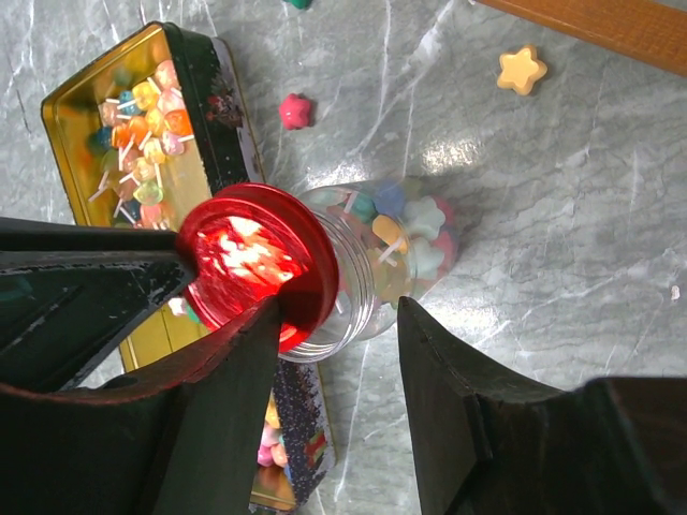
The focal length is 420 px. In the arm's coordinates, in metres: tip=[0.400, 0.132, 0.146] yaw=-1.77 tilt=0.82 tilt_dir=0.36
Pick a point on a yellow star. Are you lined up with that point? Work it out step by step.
Yellow star: at (521, 67)
Spot straight below the gripper: (336, 307)
Offset right in the picture ≈ 0.036 m
Offset up in the picture ≈ 0.098 m
Picture right, in the arm's axes = (cos(yaw), sin(yaw)) = (cos(-1.77), sin(-1.77)) = (-0.198, -0.980)
Picture up, in the arm's axes = (-sin(yaw), cos(yaw)) = (0.980, -0.198)
Move = offset right · picture right + offset up · picture up = 0.036 · (-0.198, -0.980) + 0.098 · (0.980, -0.198) = (0.089, -0.055) m
New position = tip + move = (0.400, 0.132) + (0.089, -0.055) = (0.489, 0.077) m
Distance to move = √(0.089² + (-0.055)²) = 0.105 m
Lined up (within 0.02 m)? 0.105 ≥ 0.02, so no
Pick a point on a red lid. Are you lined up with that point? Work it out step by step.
Red lid: at (256, 246)
Spot straight below the gripper: (336, 307)
Offset right in the picture ≈ -0.026 m
Offset up in the picture ≈ 0.022 m
Picture right, in the arm's axes = (cos(yaw), sin(yaw)) = (cos(-1.77), sin(-1.77)) = (-0.198, -0.980)
Picture up, in the arm's axes = (-sin(yaw), cos(yaw)) = (0.980, -0.198)
Move = offset right · picture right + offset up · picture up = -0.026 · (-0.198, -0.980) + 0.022 · (0.980, -0.198) = (0.027, 0.021) m
New position = tip + move = (0.400, 0.132) + (0.027, 0.021) = (0.427, 0.153) m
Distance to move = √(0.027² + 0.021²) = 0.034 m
Lined up (within 0.02 m)? 0.034 ≥ 0.02, so no
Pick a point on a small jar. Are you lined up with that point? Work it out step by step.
Small jar: at (390, 233)
Spot straight below the gripper: (336, 307)
Offset right in the picture ≈ -0.011 m (measured parallel to the ground, though from here the point appears right of the landing spot)
Offset up in the picture ≈ 0.017 m
Picture right, in the arm's axes = (cos(yaw), sin(yaw)) = (cos(-1.77), sin(-1.77)) = (-0.198, -0.980)
Picture up, in the arm's axes = (-sin(yaw), cos(yaw)) = (0.980, -0.198)
Move = offset right · picture right + offset up · picture up = -0.011 · (-0.198, -0.980) + 0.017 · (0.980, -0.198) = (0.019, 0.007) m
New position = tip + move = (0.400, 0.132) + (0.019, 0.007) = (0.419, 0.139) m
Distance to move = √(0.019² + 0.007²) = 0.02025 m
Lined up (within 0.02 m)? 0.02025 ≥ 0.02, so no
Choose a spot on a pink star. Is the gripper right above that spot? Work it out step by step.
Pink star: at (294, 109)
Spot straight below the gripper: (336, 307)
Offset right in the picture ≈ -0.105 m
Offset up in the picture ≈ 0.086 m
Picture right, in the arm's axes = (cos(yaw), sin(yaw)) = (cos(-1.77), sin(-1.77)) = (-0.198, -0.980)
Picture up, in the arm's axes = (-sin(yaw), cos(yaw)) = (0.980, -0.198)
Move = offset right · picture right + offset up · picture up = -0.105 · (-0.198, -0.980) + 0.086 · (0.980, -0.198) = (0.105, 0.086) m
New position = tip + move = (0.400, 0.132) + (0.105, 0.086) = (0.505, 0.218) m
Distance to move = √(0.105² + 0.086²) = 0.136 m
Lined up (within 0.02 m)? 0.136 ≥ 0.02, so no
